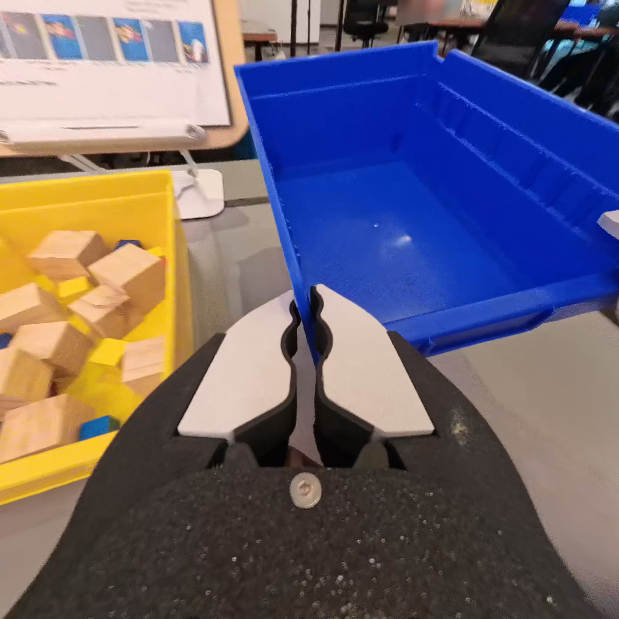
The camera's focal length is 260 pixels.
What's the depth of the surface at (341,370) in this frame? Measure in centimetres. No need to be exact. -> 8 centimetres
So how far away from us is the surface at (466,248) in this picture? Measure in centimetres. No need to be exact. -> 24 centimetres
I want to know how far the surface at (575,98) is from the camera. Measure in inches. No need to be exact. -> 97 inches
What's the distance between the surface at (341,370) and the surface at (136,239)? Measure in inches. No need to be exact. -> 15 inches
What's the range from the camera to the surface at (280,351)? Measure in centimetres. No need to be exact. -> 9 centimetres
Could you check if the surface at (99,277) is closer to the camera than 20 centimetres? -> no
